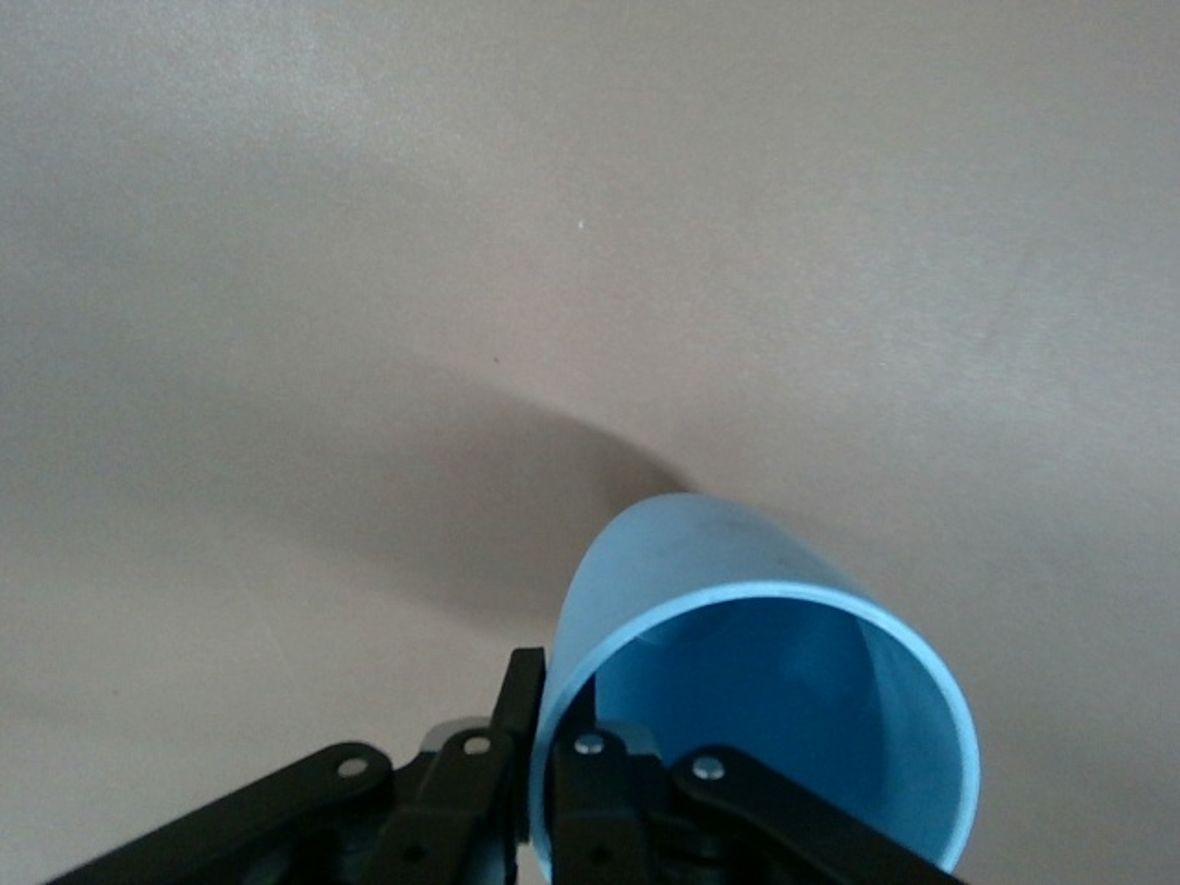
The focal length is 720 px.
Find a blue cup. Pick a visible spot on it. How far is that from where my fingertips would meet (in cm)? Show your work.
Where the fingertips would meet: pixel (550, 720), depth: about 16.4 cm
Blue cup: pixel (719, 635), depth: about 22.3 cm
Forward = object depth - fingertip depth = 22.3 - 16.4 = 5.9 cm
Right of the fingertips: about 4.9 cm
Down from the fingertips: about -0.5 cm
Distance = sqrt(forward^2 + right^2 + down^2) = sqrt(5.9^2 + 4.9^2 + (-0.5)^2) = 7.7 cm
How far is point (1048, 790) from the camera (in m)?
0.244
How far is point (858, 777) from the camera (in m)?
0.161
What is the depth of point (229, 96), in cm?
19.6
